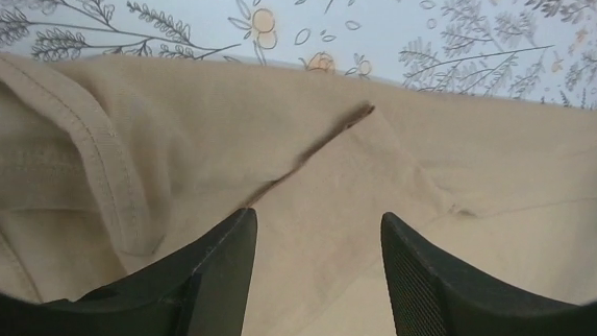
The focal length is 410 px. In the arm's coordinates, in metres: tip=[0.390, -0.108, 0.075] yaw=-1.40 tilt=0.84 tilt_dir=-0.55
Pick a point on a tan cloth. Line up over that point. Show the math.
Tan cloth: at (124, 156)
Where the gripper would land: (248, 181)
Gap right in the picture ≈ -0.054 m
Gap up in the picture ≈ 0.026 m
Picture right, in the arm's axes = (cos(yaw), sin(yaw)) = (cos(-1.40), sin(-1.40)) = (0.170, -0.985)
Picture up, in the arm's axes = (-sin(yaw), cos(yaw)) = (0.985, 0.170)
Move = gap right · picture right + gap up · picture up = -0.054 · (0.170, -0.985) + 0.026 · (0.985, 0.170) = (0.016, 0.058) m
New position = tip + move = (0.390, -0.108) + (0.016, 0.058) = (0.406, -0.050) m
Length of the move = √(0.016² + 0.058²) = 0.060 m
Lined up before the move (within 0.02 m)? 0.060 ≥ 0.02, so no
